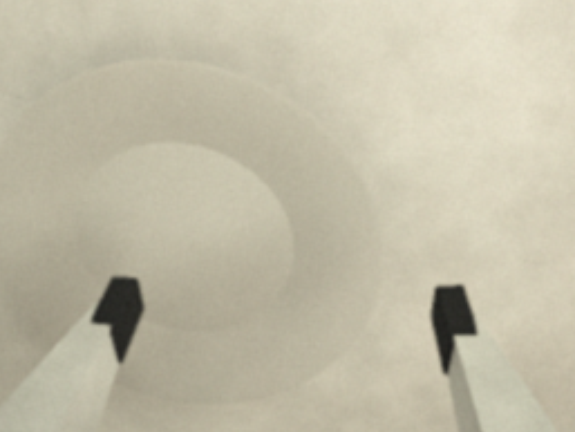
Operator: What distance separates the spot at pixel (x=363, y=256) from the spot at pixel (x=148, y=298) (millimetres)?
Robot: The spot at pixel (x=148, y=298) lies at a distance from the spot at pixel (x=363, y=256) of about 111 mm.
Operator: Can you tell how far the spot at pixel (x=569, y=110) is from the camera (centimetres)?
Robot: In camera coordinates, the spot at pixel (x=569, y=110) has a depth of 22.0 cm.
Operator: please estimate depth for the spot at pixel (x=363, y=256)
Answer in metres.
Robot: From where the picture was taken, the spot at pixel (x=363, y=256) is about 0.241 m away.
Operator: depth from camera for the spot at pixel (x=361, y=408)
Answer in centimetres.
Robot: The camera is separated from the spot at pixel (x=361, y=408) by 31.6 cm.
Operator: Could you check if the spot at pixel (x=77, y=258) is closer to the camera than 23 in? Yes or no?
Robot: yes
